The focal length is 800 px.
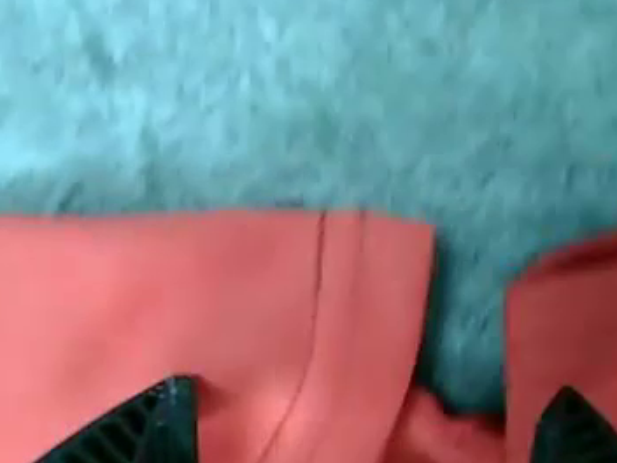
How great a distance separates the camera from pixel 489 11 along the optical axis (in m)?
0.130

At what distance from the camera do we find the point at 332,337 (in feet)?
0.453

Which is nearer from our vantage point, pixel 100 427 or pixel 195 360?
pixel 100 427

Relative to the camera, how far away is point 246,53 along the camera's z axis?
0.129 metres

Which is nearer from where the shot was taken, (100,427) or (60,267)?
(100,427)

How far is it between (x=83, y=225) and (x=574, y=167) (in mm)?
84

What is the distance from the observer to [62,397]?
13.5 centimetres

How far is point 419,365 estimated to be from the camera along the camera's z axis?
153 millimetres

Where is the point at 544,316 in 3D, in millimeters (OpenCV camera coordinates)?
(40, 15, 142)

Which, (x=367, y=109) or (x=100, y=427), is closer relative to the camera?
(x=100, y=427)

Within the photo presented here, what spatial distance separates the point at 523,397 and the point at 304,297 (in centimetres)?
4.3

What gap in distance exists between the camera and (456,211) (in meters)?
0.143

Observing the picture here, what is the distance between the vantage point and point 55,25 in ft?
0.410

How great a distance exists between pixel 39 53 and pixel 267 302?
5.5 centimetres

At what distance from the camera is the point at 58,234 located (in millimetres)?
133

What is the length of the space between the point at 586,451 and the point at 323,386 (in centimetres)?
4.6

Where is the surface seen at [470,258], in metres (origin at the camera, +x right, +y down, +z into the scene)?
(0.029, 0.005, 0.147)

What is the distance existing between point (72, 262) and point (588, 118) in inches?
3.51

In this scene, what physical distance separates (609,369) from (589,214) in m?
0.027

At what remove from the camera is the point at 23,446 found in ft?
0.447

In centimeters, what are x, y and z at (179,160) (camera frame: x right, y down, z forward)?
(-2.2, -1.2, 13.5)
